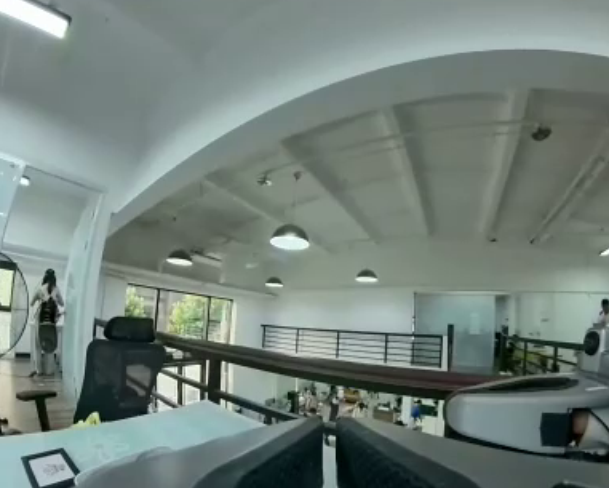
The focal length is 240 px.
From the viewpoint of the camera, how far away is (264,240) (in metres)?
6.29

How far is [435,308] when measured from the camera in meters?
5.26

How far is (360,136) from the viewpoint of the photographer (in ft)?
10.98

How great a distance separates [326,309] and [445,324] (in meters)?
3.06

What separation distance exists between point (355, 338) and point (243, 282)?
3200mm

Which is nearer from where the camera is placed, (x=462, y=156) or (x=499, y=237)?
(x=462, y=156)

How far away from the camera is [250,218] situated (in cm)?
545.2

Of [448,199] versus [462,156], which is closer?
[462,156]

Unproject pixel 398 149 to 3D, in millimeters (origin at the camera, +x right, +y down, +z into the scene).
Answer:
(1278, -1367, 3279)

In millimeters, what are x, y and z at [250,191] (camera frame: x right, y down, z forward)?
(-987, -977, 4518)

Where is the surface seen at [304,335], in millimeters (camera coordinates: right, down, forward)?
(-27, 2449, 6221)

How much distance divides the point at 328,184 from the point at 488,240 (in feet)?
13.64

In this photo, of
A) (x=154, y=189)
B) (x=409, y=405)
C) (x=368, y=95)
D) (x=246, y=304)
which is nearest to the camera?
(x=368, y=95)

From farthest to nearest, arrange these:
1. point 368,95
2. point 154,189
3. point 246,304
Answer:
1. point 246,304
2. point 154,189
3. point 368,95

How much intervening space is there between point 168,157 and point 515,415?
2355 millimetres

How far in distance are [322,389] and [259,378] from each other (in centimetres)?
164.2

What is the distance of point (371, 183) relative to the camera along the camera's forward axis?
4255 mm

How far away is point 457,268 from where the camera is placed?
5.17 metres

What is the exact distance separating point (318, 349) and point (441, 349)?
3.12 meters

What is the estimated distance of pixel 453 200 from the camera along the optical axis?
4.29 m

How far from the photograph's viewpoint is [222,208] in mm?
5006

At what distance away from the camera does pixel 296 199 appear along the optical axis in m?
4.77

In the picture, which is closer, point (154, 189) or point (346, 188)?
point (154, 189)
